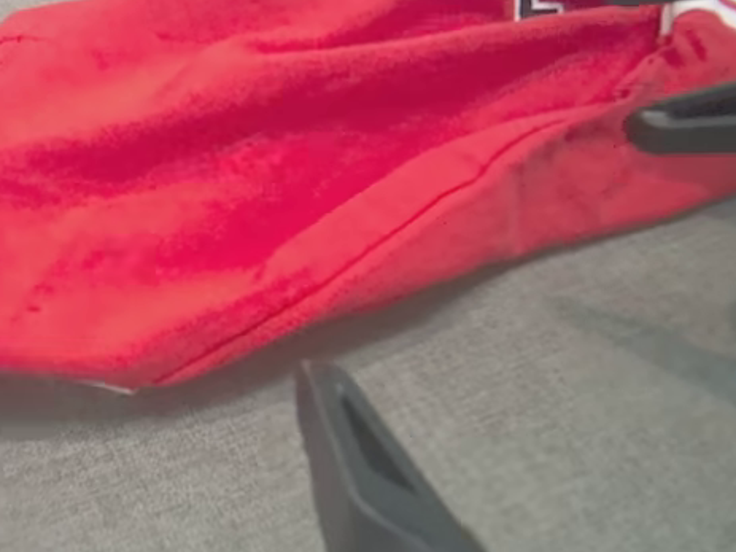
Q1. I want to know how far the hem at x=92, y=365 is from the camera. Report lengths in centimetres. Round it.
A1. 14

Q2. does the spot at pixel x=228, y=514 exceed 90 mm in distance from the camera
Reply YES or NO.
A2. YES

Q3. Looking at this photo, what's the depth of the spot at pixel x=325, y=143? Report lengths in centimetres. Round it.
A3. 19

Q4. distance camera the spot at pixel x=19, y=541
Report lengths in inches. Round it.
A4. 5

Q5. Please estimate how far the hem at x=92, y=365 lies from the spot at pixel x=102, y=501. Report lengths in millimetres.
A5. 27

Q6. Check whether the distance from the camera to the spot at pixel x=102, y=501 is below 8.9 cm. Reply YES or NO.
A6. NO

